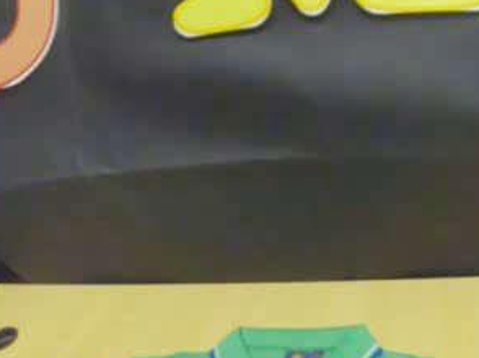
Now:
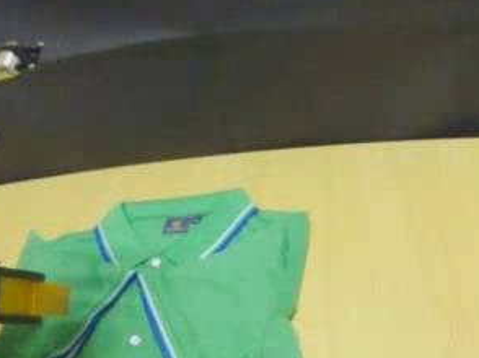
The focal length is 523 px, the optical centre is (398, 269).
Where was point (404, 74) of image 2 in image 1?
out of view
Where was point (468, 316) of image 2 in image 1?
out of view
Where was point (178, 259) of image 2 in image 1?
out of view
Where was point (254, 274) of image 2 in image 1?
out of view
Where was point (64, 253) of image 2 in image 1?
out of view
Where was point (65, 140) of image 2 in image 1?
[179, 248]
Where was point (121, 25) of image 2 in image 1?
[240, 138]
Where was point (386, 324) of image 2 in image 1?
out of view
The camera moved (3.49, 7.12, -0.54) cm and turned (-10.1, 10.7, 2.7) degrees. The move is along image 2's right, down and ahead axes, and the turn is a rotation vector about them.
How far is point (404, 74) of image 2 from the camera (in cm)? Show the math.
Match in image 1: out of view, so can't triangulate
Depth by eye ≈ 59.4 cm
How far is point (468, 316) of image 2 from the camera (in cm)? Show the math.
Match in image 1: out of view, so can't triangulate
Depth by eye ≈ 41.7 cm
